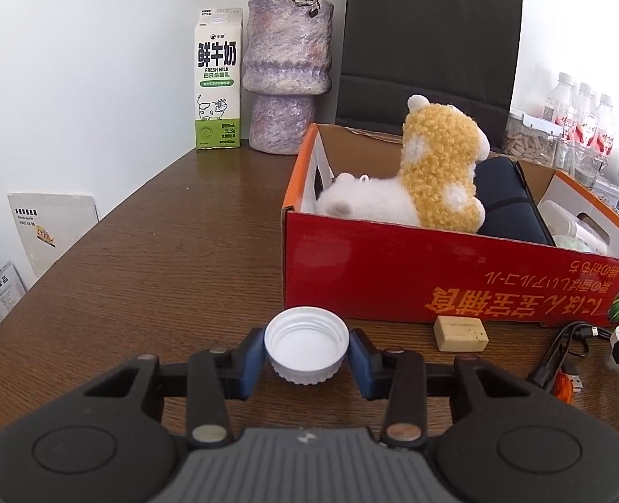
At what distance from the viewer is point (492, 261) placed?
0.550 ft

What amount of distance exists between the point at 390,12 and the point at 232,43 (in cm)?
23.4

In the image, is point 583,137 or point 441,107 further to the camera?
point 583,137

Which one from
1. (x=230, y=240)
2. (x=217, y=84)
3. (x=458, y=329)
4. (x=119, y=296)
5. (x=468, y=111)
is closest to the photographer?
(x=458, y=329)

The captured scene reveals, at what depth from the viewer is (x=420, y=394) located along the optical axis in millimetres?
75

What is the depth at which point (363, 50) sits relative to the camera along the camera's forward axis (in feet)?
1.287

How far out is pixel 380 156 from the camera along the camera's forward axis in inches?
14.48

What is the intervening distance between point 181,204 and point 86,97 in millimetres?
516

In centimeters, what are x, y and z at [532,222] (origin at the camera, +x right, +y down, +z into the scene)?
(16.7, -2.2, 20.8)

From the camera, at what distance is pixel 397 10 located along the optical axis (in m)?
0.356

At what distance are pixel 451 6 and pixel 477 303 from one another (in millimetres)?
413

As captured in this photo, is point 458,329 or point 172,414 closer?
point 172,414

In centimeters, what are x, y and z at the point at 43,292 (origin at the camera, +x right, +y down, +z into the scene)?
(-20.8, 3.1, 19.8)

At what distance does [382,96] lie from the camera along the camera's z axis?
0.423 metres

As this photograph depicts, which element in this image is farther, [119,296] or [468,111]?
[468,111]

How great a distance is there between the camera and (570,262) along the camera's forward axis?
163 mm

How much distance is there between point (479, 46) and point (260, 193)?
36.8 centimetres

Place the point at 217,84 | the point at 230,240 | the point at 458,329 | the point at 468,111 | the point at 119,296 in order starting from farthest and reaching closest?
the point at 217,84 > the point at 468,111 > the point at 230,240 > the point at 119,296 > the point at 458,329

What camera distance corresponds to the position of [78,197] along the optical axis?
69.5 cm

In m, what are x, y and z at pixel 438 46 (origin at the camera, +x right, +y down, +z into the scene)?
(0.178, -0.284, 0.372)

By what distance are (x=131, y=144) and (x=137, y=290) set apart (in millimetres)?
538

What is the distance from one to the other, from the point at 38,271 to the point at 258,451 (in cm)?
123.7

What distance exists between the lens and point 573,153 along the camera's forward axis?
15.36 inches
